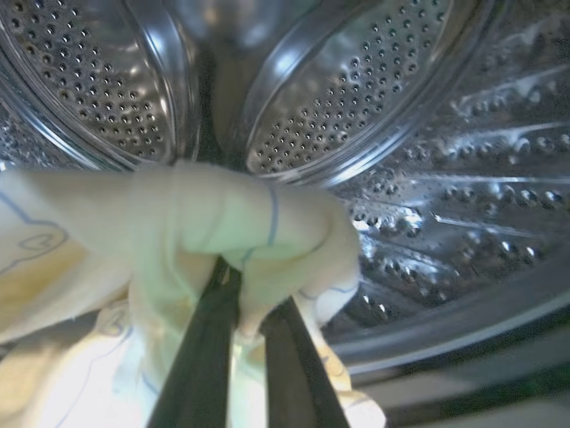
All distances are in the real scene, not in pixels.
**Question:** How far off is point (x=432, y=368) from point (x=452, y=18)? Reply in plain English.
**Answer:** ~11.5 inches

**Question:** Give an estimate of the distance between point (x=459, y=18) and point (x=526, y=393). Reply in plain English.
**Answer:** approx 11.6 inches

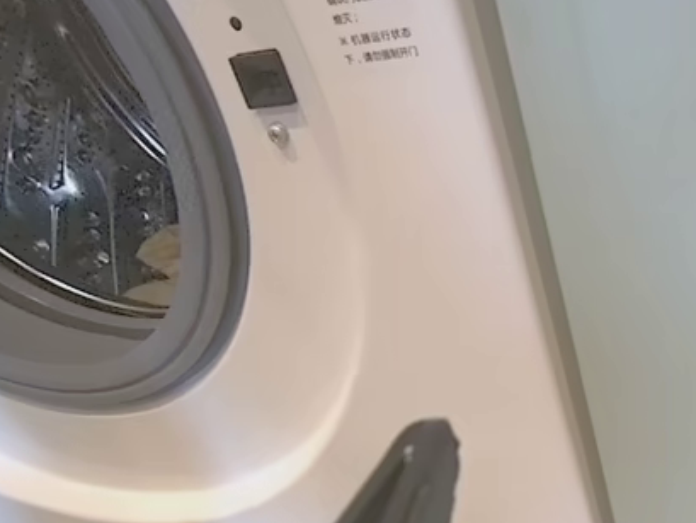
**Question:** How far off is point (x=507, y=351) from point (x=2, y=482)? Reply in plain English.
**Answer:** ~15.6 inches

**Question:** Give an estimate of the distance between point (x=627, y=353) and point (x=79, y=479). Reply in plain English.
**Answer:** approx 15.8 inches

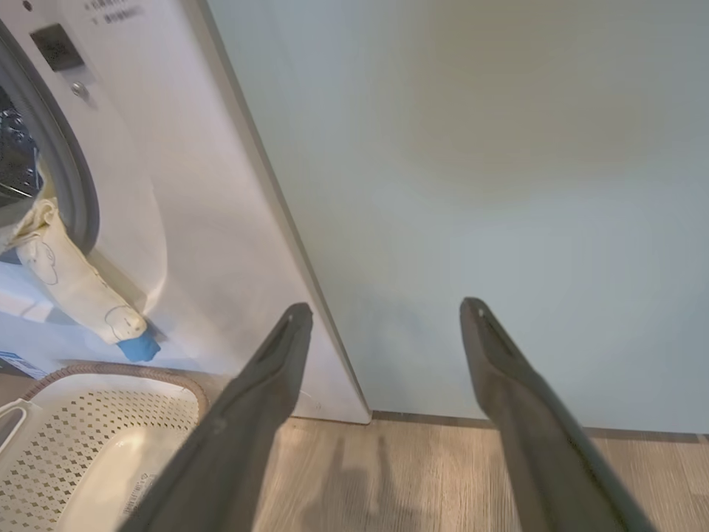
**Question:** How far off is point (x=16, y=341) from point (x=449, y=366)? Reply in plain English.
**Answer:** ~23.0 inches

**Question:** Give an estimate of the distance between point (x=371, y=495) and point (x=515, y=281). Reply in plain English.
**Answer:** approx 14.1 inches

